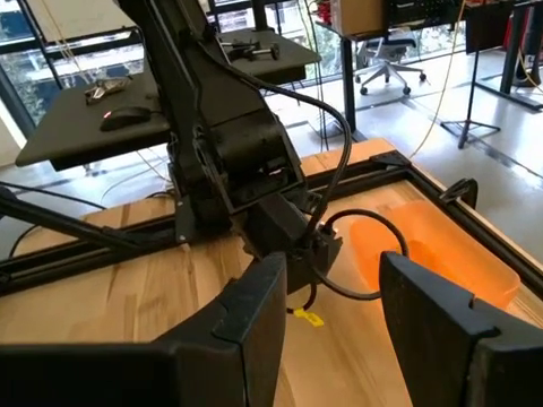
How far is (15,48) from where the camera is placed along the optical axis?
306.2 centimetres

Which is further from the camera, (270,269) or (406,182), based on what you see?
(406,182)

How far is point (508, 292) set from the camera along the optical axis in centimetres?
36.6

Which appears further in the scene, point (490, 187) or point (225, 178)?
point (490, 187)

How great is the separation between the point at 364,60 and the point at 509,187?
1.999 m

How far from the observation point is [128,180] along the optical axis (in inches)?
108.85

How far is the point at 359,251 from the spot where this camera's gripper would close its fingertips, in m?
0.406

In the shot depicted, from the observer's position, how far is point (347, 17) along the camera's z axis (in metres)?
2.105

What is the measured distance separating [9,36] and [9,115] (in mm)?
621

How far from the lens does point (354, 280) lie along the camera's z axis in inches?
19.81

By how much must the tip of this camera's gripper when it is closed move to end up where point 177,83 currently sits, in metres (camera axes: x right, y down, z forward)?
(-0.106, -0.129, 0.238)

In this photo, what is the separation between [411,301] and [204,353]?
53 millimetres

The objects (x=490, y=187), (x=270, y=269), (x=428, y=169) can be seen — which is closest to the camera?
(x=270, y=269)

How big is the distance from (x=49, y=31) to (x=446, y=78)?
3177 millimetres

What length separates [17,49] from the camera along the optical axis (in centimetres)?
307.1

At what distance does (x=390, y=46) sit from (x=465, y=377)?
146.59 inches

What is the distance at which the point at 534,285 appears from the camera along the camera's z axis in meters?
0.428

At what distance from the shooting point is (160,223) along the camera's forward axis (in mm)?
678

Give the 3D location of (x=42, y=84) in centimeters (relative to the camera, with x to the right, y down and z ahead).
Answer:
(-191.9, -100.6, 324.5)

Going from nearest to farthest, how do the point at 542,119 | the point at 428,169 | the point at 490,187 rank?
the point at 490,187 → the point at 428,169 → the point at 542,119

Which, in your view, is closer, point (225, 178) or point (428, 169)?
point (225, 178)

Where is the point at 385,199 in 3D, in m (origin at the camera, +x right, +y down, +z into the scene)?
(0.204, -0.007, 0.639)

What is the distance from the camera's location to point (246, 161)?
0.322 metres

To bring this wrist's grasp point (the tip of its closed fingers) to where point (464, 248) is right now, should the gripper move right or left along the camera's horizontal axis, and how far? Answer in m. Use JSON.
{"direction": "right", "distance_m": 0.238}

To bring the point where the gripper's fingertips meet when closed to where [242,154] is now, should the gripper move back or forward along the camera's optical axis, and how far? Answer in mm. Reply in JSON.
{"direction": "forward", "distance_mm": 212}

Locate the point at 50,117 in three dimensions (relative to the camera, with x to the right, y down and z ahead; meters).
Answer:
(-0.661, -0.260, 1.156)

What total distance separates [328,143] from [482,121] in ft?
3.930
